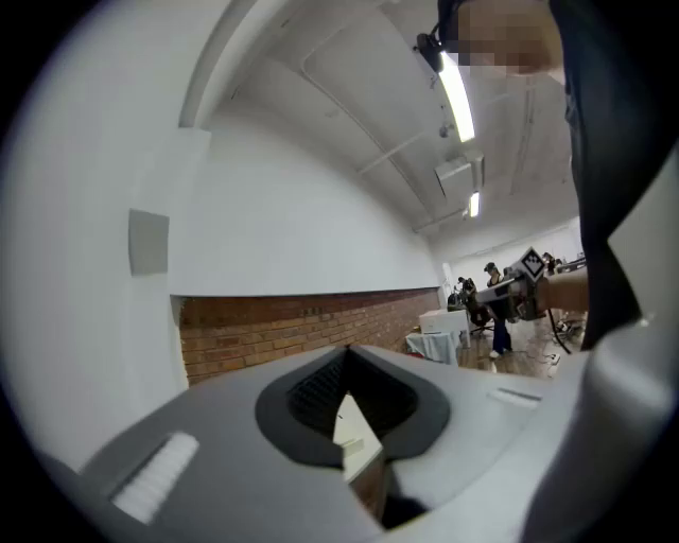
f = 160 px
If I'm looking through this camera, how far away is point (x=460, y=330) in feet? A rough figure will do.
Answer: approximately 5 feet
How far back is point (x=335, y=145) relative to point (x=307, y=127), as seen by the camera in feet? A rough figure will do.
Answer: approximately 1 foot
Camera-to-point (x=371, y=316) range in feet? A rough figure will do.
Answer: approximately 5 feet
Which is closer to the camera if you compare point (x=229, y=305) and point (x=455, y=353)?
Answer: point (x=229, y=305)
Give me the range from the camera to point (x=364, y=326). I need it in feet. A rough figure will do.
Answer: approximately 5 feet
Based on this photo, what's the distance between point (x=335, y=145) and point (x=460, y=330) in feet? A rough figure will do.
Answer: approximately 9 feet
